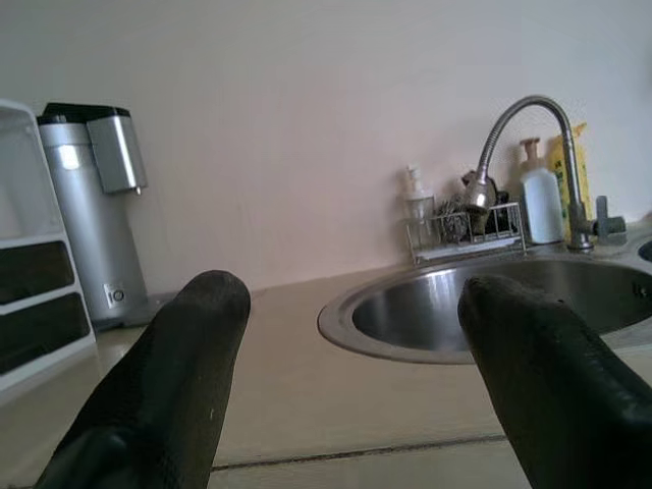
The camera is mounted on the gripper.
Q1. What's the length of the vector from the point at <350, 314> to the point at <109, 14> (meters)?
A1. 0.764 meters.

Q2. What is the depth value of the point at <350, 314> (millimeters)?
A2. 572 millimeters.

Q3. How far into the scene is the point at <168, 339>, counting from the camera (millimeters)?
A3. 69 millimeters.

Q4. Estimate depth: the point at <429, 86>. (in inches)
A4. 30.7 inches.

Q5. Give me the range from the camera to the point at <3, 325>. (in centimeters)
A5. 52.5 centimeters.

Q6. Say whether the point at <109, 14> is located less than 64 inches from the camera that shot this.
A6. Yes.

